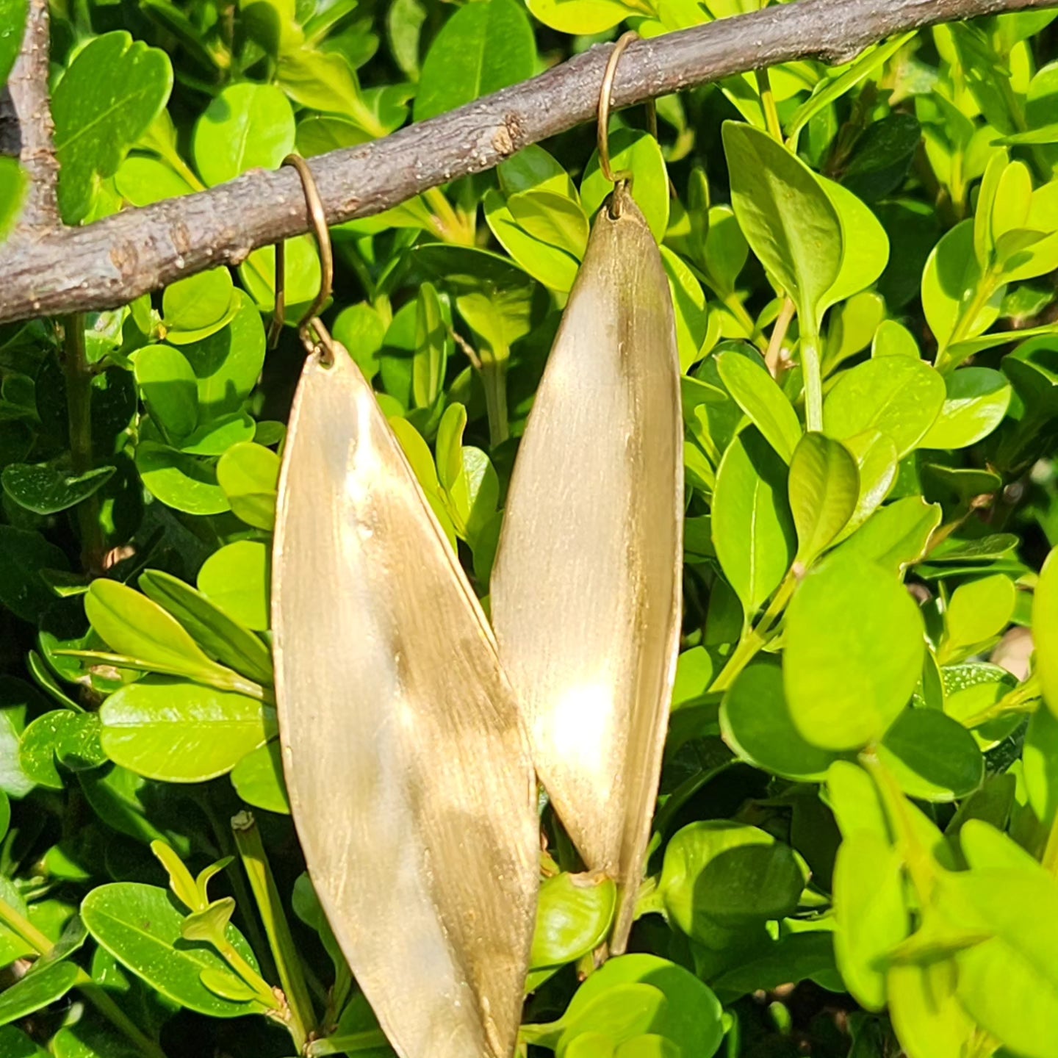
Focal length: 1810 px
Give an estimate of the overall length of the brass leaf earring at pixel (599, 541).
93 millimetres
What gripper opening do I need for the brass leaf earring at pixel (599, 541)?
18 millimetres
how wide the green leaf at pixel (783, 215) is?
9 millimetres
